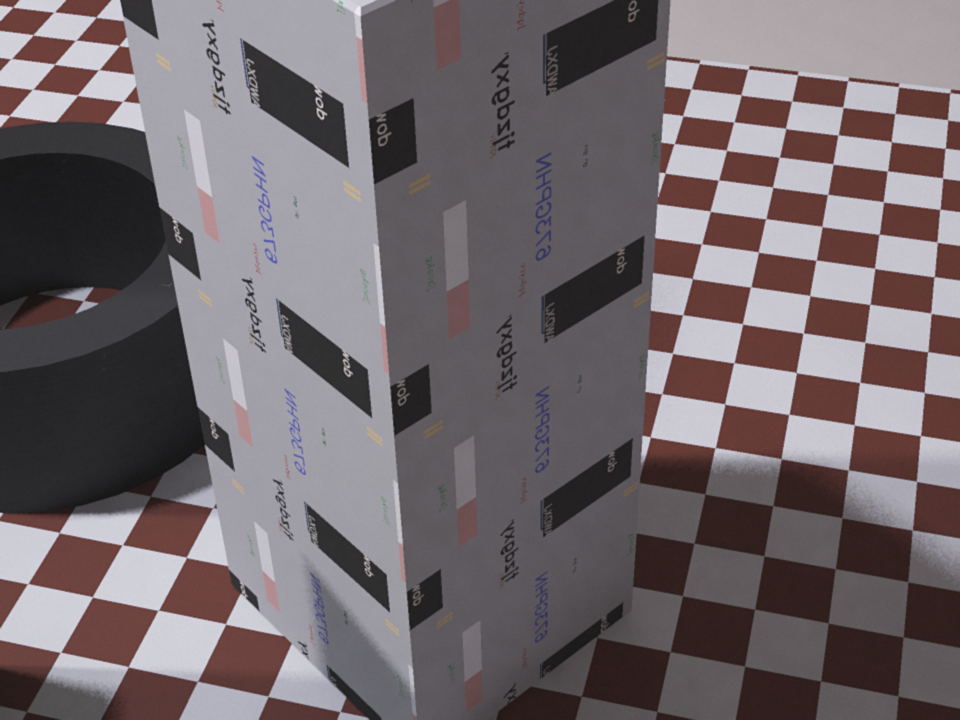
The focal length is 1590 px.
true distance the surface at (66, 187) to the surface at (244, 521): 14.1cm
nearer item, the surface at (647, 194) vs the surface at (821, 439): the surface at (647, 194)
farther of the surface at (859, 60) and the surface at (86, 452): the surface at (859, 60)
